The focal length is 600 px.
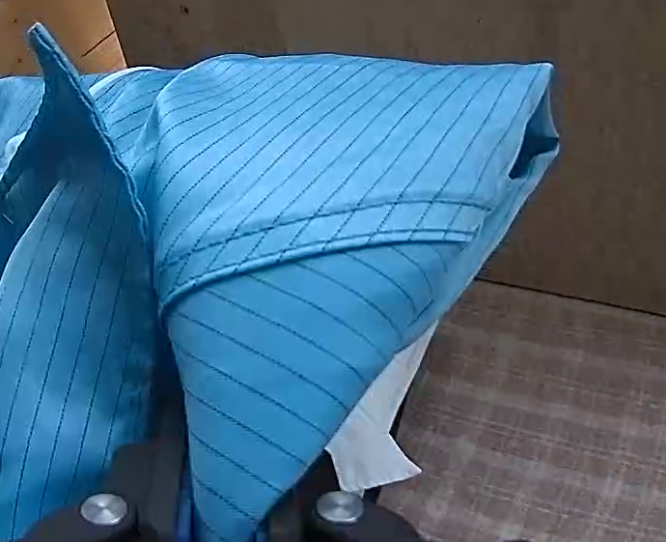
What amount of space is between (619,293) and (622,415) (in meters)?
0.085

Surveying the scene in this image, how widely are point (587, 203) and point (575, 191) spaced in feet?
0.035

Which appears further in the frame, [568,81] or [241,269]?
[568,81]

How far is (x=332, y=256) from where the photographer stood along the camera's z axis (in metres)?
0.091

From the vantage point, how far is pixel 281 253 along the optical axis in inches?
3.59

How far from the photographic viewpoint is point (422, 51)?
1.123 ft

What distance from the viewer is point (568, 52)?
29.6 cm

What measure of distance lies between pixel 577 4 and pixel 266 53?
8.60 inches

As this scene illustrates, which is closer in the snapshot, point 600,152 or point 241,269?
point 241,269

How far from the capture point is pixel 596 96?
0.302 meters

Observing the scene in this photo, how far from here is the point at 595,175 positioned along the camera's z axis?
0.331 m

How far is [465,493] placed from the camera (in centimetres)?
32.4

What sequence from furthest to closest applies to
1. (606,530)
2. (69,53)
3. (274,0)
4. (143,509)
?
1. (69,53)
2. (274,0)
3. (606,530)
4. (143,509)

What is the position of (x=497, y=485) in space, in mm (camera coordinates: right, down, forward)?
(99, 123, 322)

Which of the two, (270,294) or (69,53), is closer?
(270,294)

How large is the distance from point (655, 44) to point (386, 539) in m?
0.295

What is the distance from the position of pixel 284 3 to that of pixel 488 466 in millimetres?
317

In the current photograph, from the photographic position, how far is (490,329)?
1.293 ft

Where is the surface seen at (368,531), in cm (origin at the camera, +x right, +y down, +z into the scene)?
(0.6, 3.6, 7.8)

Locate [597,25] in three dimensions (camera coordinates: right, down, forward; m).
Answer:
(0.148, -0.126, 0.278)

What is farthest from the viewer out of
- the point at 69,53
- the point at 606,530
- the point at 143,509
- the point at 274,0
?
the point at 69,53

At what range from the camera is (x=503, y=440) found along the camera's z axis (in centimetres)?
33.9

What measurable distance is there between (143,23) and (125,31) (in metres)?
0.026
